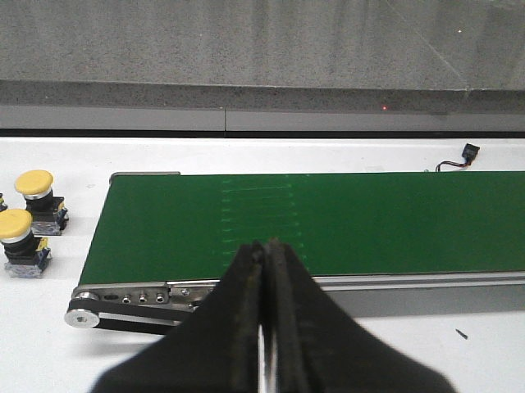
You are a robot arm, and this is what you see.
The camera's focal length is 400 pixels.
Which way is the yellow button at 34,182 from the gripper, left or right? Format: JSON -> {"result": "left"}
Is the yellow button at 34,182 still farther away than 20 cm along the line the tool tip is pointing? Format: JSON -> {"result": true}
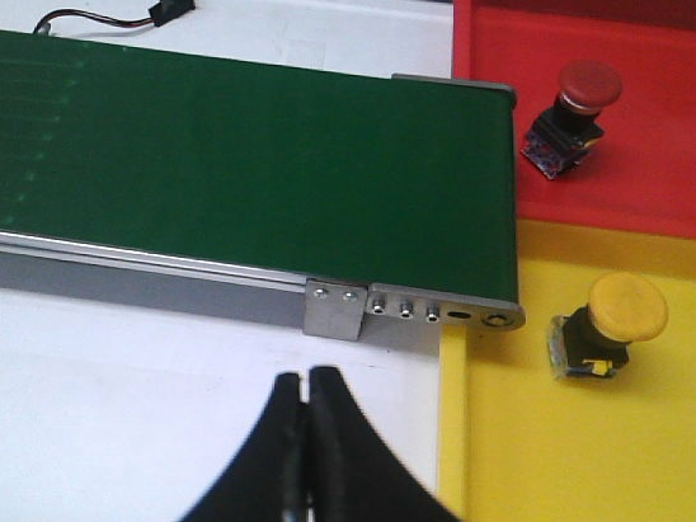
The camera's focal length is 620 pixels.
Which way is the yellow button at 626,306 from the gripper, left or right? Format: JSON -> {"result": "right"}
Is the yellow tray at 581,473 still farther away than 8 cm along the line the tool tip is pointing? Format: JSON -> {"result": true}
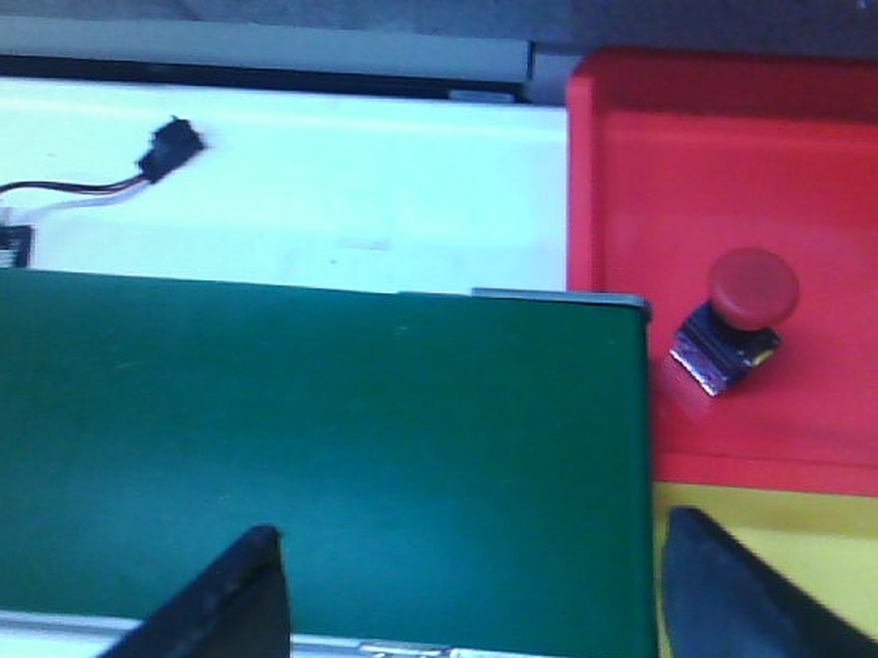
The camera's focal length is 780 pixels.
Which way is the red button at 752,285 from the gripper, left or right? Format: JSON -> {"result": "right"}
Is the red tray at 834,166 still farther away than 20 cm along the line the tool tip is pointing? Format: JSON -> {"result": true}
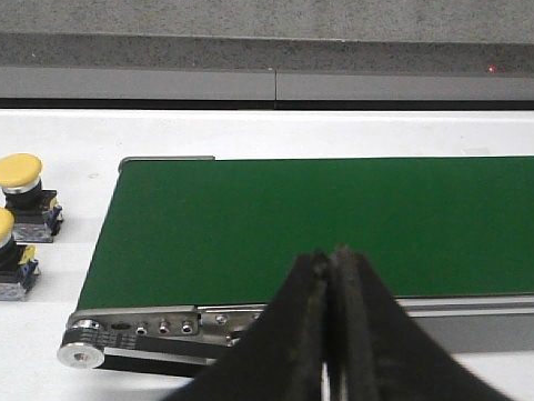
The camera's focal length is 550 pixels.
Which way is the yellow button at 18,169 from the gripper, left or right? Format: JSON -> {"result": "left"}
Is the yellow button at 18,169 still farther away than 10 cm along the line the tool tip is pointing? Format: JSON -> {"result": true}
